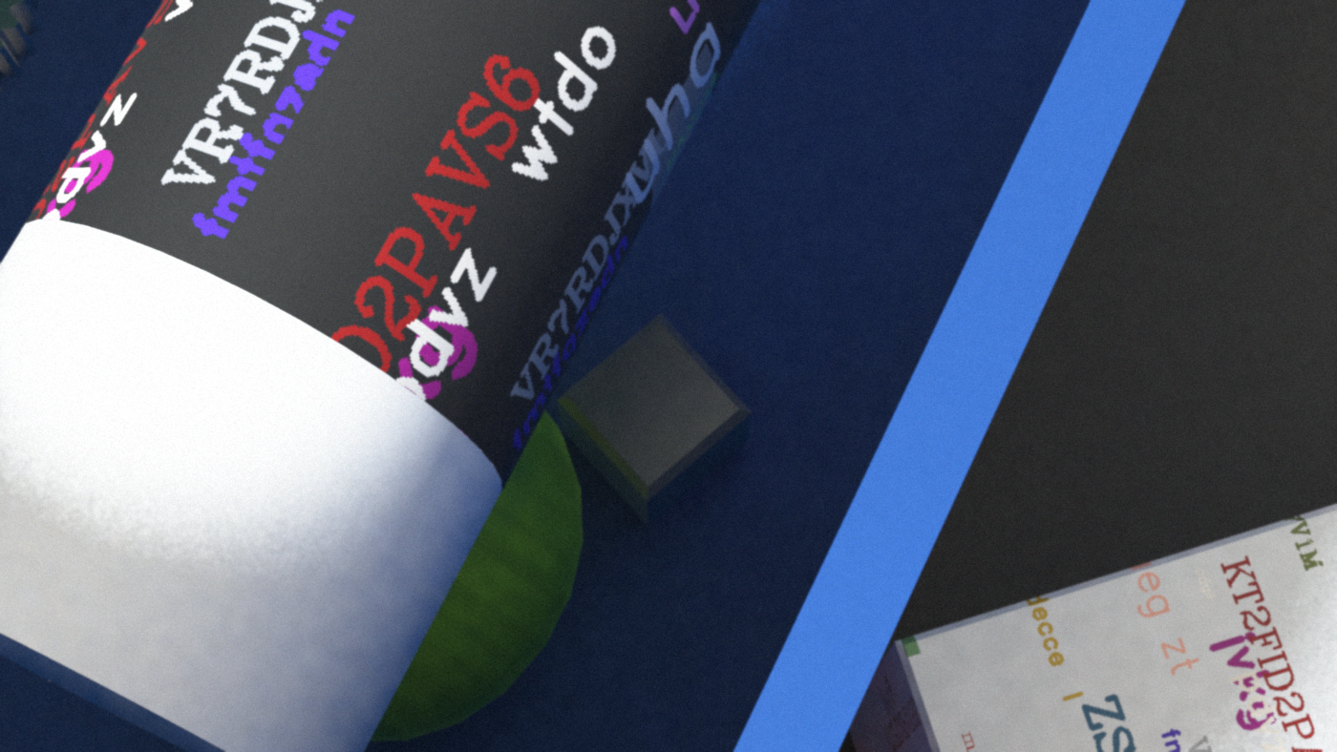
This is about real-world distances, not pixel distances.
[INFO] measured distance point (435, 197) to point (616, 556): 0.12 metres
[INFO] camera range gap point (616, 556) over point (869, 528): 0.17 metres
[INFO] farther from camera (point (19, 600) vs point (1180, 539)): point (1180, 539)
